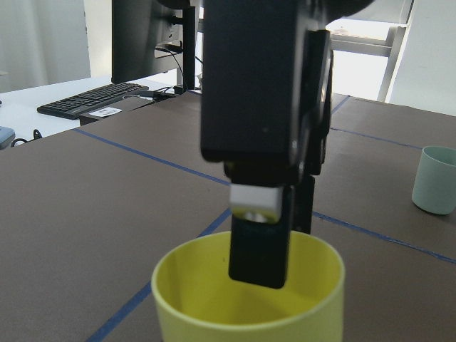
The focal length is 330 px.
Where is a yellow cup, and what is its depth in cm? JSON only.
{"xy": [203, 306], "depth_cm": 15.6}
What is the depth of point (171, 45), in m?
1.040
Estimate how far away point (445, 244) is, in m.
0.428
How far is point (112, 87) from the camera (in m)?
1.245
